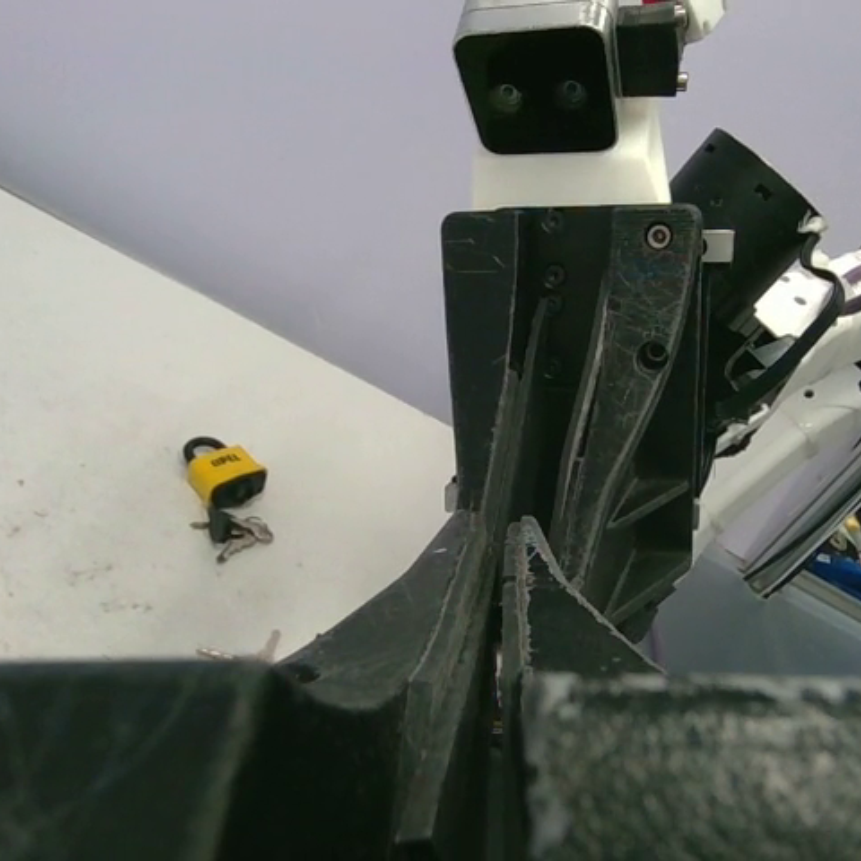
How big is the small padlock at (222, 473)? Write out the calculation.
Actual size ~ 5.6 cm
Edges: (187, 473), (266, 473)
Size in pixels = 266 - 187 = 79 px
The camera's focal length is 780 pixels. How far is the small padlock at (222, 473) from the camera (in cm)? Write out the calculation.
Depth = focal length * actual size / size in pixels = 780 * 5.6 / 79 = 55.3 cm
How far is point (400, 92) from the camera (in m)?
0.71
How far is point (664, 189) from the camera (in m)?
0.22
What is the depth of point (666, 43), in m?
0.20
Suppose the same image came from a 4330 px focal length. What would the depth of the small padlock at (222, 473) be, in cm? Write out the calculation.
Depth = focal length * actual size / size in pixels = 4330 * 5.6 / 79 = 306.9 cm
